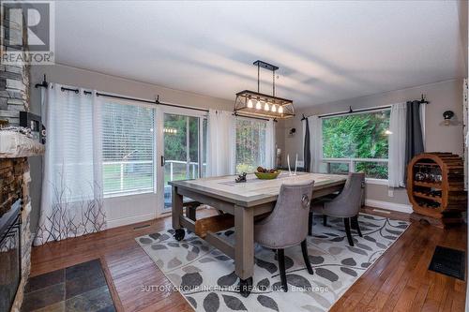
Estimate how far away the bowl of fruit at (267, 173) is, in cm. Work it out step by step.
Endpoints: (255, 171), (278, 175)
Real span ≈ 32.2 cm
Span in the image = √((278 − 255)² + (175 − 171)²) = 23 px
Focal length ≈ 220 px
Depth = focal length × real span / span in the image = 220 × 32.2 / 23 = 308.0 cm
